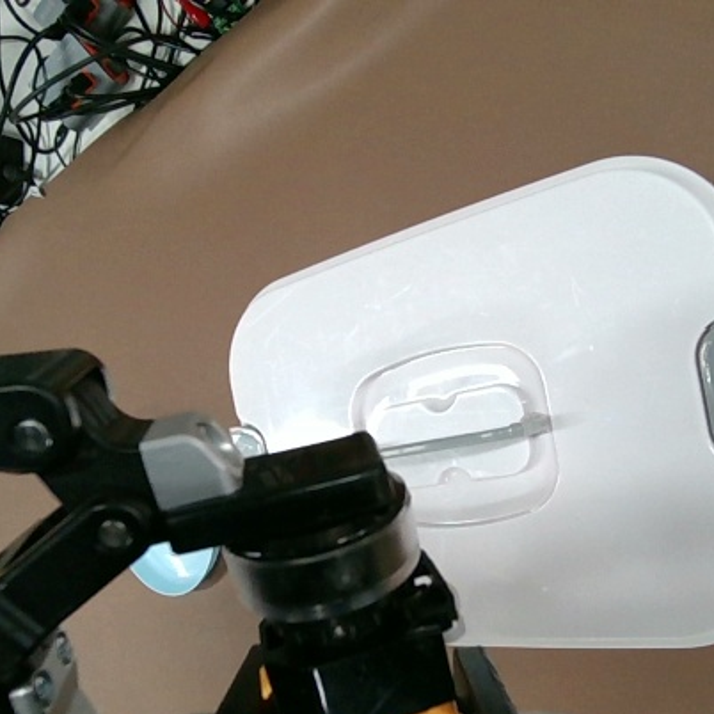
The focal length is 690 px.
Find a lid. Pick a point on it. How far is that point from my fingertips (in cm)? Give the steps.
Where the fingertips would meet: pixel (370, 679), depth ≈ 16.4 cm
Lid: pixel (556, 354), depth ≈ 34.9 cm
Ahead = object depth - fingertip depth = 34.9 - 16.4 = 18.5 cm
Right of the fingertips ≈ 8.2 cm
Down from the fingertips ≈ -9.8 cm
Distance = sqrt(ahead^2 + right^2 + down^2) = sqrt(18.5^2 + 8.2^2 + (-9.8)^2) = 22.5 cm
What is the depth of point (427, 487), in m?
0.403
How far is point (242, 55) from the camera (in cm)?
62.3
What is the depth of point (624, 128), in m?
0.455
